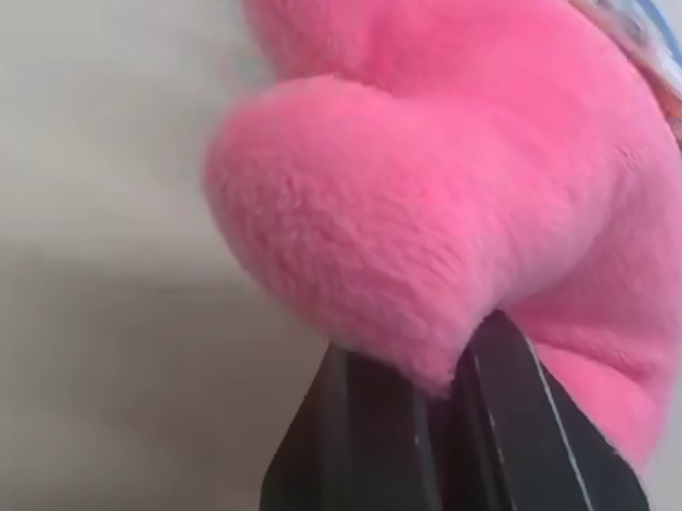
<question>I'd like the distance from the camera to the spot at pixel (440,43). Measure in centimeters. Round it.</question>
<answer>9 centimeters.</answer>
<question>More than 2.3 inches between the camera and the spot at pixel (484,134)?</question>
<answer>Yes.</answer>
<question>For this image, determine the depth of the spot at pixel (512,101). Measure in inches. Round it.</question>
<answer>3 inches.</answer>
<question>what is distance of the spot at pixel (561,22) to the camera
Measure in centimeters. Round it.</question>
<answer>10 centimeters.</answer>
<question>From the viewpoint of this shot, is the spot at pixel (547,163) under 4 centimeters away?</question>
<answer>No.</answer>
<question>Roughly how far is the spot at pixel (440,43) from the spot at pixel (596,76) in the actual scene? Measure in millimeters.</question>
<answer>20 millimeters.</answer>
